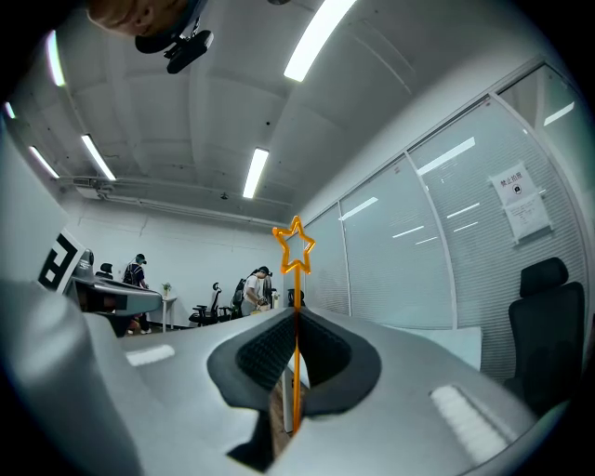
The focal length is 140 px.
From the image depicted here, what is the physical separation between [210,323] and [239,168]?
3.573 meters

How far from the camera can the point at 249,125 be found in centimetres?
211.8

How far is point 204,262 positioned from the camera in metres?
3.132

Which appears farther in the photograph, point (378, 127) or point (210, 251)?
point (210, 251)

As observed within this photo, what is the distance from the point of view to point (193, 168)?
9.545 ft

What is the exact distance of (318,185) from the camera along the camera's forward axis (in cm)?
272.6

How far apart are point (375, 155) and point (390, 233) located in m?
1.045

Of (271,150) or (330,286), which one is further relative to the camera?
(271,150)

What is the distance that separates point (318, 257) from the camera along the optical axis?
239.7cm

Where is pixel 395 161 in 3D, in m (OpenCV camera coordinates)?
(1.093, -0.858, 1.277)

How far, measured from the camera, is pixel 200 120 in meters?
1.818

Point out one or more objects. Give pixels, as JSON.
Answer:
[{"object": "star stick", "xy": [297, 288]}]

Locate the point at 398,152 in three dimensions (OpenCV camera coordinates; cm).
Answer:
(112.4, -96.2, 123.5)

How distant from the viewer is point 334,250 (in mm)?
2057

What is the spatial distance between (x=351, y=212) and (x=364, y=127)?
1359 mm

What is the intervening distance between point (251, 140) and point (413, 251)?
320.0cm

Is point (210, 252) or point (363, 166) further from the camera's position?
point (210, 252)

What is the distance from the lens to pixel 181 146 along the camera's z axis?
88.56 inches
